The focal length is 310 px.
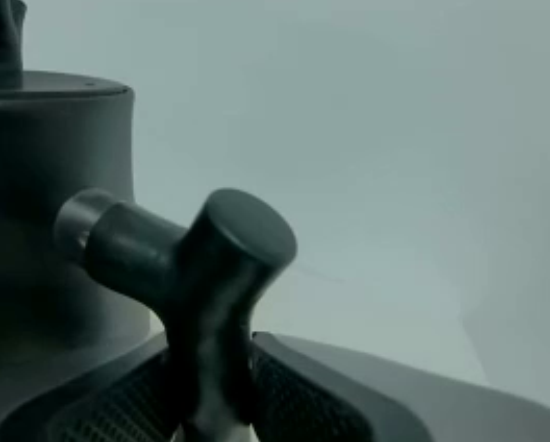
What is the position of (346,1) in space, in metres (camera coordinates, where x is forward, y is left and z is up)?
(0.358, -0.104, 0.287)

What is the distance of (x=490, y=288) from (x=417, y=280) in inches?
4.71

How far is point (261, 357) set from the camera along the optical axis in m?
0.100

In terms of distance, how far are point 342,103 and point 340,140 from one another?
51mm

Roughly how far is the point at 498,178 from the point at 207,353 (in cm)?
46.1

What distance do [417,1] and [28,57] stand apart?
71.4cm

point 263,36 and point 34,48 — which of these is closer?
point 263,36

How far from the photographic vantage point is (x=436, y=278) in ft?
1.523

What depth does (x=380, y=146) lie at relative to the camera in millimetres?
416

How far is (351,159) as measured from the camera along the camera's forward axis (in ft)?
1.410

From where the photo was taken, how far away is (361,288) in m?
0.494

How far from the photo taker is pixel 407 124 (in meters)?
0.399

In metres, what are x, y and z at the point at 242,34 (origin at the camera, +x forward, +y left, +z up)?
(0.397, 0.041, 0.264)

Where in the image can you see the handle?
(217, 278)

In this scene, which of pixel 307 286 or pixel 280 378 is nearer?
pixel 280 378

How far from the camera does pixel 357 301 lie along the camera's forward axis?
468 millimetres

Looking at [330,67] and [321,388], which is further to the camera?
[330,67]

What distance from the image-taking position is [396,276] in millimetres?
475
